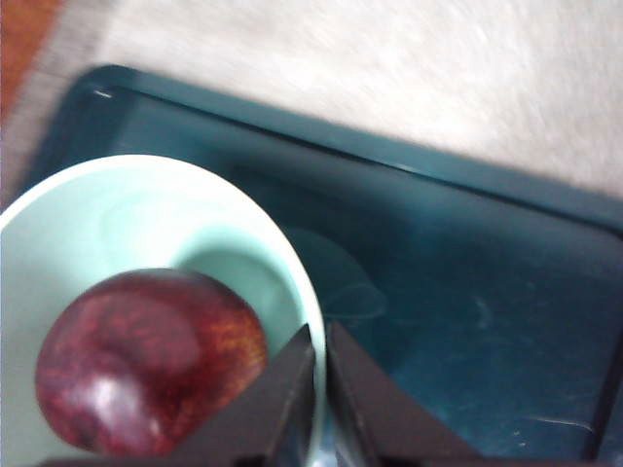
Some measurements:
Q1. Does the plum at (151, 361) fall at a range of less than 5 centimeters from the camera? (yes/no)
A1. No

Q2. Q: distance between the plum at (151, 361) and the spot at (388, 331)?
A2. 8.1 centimeters

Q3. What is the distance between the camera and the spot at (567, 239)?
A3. 14.9 centimeters

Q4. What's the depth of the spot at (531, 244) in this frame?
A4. 15.2 centimeters

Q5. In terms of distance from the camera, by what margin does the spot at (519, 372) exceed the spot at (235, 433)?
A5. 7.4 centimeters

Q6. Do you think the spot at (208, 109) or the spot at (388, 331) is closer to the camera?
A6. The spot at (388, 331)

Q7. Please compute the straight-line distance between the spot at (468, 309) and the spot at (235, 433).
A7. 10.5 centimeters

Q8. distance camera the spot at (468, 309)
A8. 15.3 centimeters

